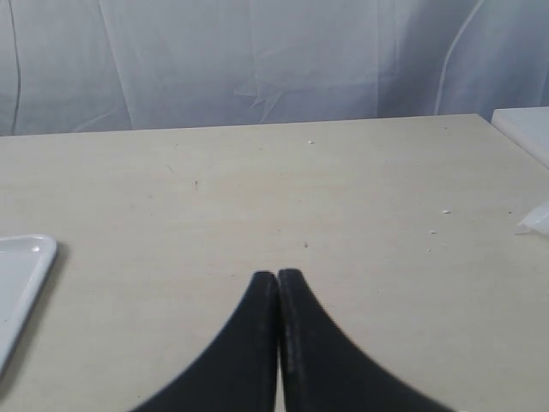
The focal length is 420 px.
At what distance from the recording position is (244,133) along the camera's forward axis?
64.0 centimetres

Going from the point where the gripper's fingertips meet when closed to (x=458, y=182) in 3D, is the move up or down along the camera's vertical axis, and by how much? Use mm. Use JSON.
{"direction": "up", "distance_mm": 41}

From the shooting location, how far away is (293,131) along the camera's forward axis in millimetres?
640

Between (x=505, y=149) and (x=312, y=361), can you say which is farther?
(x=505, y=149)

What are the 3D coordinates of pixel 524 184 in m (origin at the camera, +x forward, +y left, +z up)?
(0.496, -0.292, 0.005)

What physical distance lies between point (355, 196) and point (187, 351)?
256mm

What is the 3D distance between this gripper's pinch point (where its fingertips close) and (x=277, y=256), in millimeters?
284

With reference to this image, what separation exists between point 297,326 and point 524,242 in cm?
40.1

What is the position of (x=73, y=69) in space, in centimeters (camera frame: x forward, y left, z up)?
(70.2, 32.9, 19.6)

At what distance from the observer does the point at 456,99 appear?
0.761 meters

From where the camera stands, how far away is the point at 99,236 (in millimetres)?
437

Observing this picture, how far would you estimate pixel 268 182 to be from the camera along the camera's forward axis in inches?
20.36

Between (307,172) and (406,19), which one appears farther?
(406,19)

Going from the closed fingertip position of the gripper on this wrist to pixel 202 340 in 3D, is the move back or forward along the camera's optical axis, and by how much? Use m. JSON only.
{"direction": "forward", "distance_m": 0.204}

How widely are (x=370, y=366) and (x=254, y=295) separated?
35 mm

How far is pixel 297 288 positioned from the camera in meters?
0.102

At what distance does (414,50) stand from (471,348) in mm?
539

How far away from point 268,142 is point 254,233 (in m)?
0.211

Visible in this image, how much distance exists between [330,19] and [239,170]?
313 millimetres

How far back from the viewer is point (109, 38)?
678 mm

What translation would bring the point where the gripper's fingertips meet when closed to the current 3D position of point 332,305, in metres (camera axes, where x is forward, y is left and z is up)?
(0.228, -0.047, -0.063)

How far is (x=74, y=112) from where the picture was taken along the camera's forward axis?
0.741m

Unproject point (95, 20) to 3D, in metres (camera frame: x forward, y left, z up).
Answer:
(0.663, 0.276, 0.262)

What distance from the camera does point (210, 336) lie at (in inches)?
12.87

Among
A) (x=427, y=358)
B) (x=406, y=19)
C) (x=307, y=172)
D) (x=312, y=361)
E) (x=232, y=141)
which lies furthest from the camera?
(x=406, y=19)

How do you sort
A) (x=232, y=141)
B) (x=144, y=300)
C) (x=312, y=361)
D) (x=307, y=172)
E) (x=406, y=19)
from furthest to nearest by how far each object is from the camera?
(x=406, y=19)
(x=232, y=141)
(x=307, y=172)
(x=144, y=300)
(x=312, y=361)

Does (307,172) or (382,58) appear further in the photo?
(382,58)
